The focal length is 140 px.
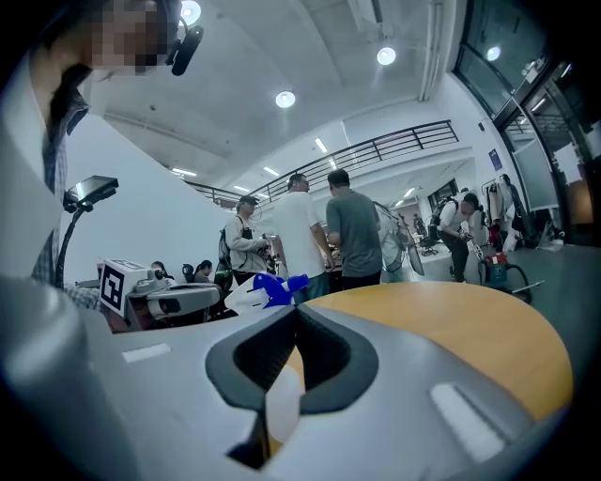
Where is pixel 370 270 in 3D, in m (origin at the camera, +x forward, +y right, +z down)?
(1.094, 0.576, 0.277)

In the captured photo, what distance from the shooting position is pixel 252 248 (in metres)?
1.442

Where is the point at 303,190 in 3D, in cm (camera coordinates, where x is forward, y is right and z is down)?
(150.8, 2.9, -51.0)

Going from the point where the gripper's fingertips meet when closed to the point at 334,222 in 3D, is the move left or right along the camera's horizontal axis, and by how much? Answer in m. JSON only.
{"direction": "right", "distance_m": 0.280}

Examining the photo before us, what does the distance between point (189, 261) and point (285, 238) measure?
2384 millimetres

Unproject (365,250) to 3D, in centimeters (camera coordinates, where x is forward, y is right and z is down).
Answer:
(109.8, 52.8, 11.1)

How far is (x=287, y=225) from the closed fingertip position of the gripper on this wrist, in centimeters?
122.7

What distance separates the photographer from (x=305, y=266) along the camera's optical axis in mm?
1265

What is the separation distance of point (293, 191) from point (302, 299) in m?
1.100

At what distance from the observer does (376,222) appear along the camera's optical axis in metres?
1.196

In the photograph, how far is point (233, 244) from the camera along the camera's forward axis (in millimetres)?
1400

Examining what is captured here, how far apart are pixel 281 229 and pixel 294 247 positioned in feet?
0.730

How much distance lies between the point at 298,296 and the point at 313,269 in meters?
0.296

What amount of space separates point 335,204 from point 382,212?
0.707 metres

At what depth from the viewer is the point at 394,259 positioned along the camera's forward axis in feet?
4.622

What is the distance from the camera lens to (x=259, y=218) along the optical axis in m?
5.208

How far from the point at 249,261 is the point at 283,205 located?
700 mm

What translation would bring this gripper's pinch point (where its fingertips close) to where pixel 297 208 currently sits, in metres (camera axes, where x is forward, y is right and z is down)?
(1.194, -0.030, -0.320)

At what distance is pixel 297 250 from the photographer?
128.5 cm

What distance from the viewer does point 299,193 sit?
1.355m

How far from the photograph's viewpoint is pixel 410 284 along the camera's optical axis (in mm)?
643
